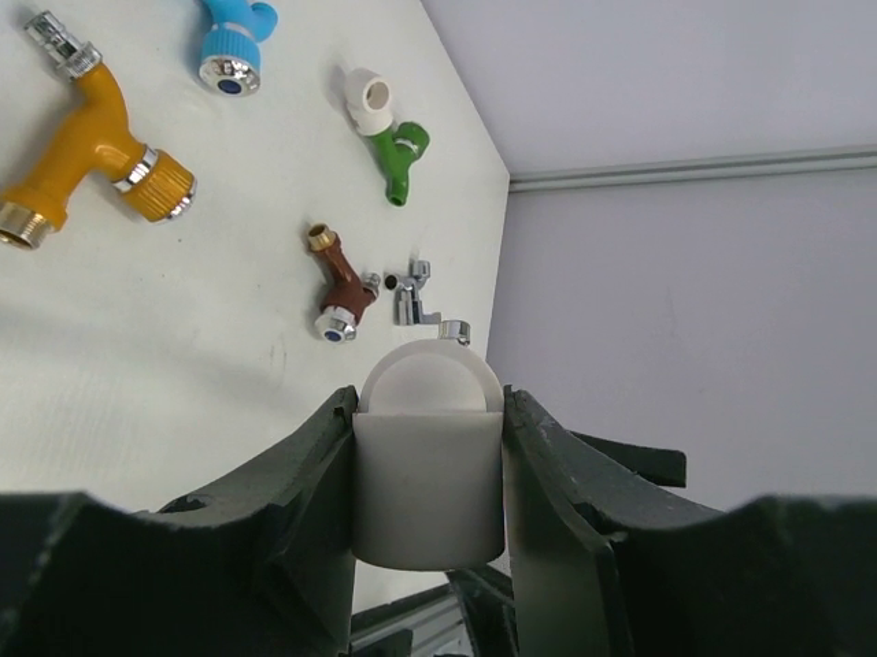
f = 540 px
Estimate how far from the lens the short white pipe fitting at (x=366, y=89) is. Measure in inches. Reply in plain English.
The camera sees the short white pipe fitting at (x=366, y=89) at a depth of 18.7 inches.
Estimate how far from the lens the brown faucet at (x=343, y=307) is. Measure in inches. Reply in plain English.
The camera sees the brown faucet at (x=343, y=307) at a depth of 18.9 inches.
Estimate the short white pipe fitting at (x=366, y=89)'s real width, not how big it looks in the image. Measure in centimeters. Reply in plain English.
The real width of the short white pipe fitting at (x=366, y=89) is roughly 4.0 centimeters.
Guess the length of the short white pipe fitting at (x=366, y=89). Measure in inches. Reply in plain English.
The actual length of the short white pipe fitting at (x=366, y=89) is close to 2.3 inches.
